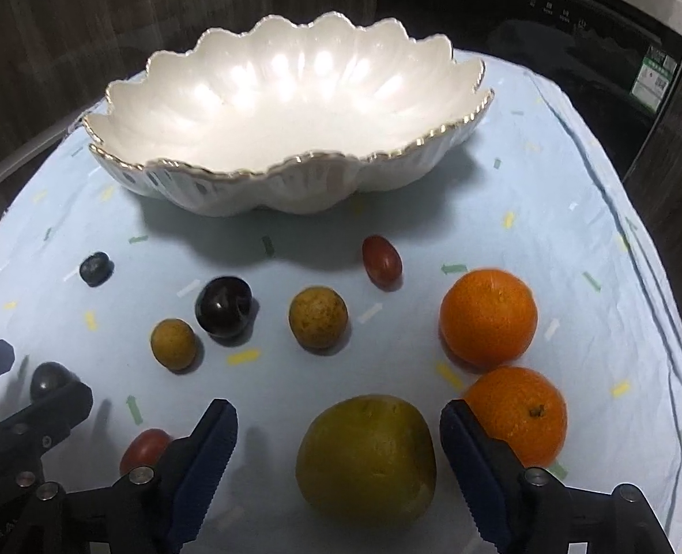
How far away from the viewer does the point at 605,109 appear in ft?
1.116

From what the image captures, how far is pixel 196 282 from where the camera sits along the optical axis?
0.181 m

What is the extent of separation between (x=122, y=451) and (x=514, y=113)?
39.5 cm

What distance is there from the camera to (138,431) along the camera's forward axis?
0.132m

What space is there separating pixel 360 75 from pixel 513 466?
1.059 feet

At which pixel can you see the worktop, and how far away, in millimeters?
(593, 233), 197 millimeters

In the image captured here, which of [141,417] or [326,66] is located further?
[326,66]

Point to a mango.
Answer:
(366, 459)

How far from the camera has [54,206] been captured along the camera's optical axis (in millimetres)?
227

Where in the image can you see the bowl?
[287,118]

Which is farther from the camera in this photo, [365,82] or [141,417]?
[365,82]

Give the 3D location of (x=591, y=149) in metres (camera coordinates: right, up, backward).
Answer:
(0.232, 0.125, -0.256)

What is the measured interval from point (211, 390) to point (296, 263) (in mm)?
79

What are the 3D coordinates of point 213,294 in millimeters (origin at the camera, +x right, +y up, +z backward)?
(-56, -7, -150)

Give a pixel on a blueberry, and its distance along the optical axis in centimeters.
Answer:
(95, 268), 17.6 centimeters

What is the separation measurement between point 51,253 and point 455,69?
1.085ft

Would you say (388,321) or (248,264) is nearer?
(388,321)

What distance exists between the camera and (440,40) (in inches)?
9.62

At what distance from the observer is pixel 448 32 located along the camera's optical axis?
1.630 ft

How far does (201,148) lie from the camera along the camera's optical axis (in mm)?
248

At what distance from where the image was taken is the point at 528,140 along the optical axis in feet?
0.860
